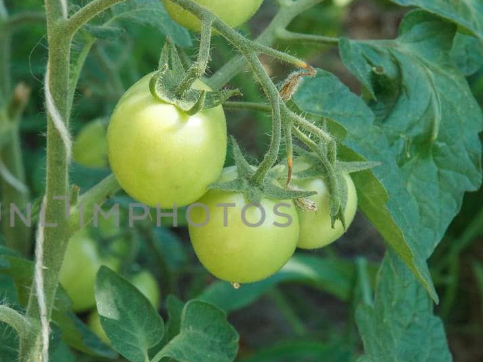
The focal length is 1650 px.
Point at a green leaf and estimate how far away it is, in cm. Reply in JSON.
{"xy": [422, 116], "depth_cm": 80.7}
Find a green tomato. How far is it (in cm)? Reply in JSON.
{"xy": [164, 148], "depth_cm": 67.2}
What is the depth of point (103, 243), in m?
1.116
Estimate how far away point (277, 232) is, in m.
0.707
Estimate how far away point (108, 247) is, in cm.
112.1
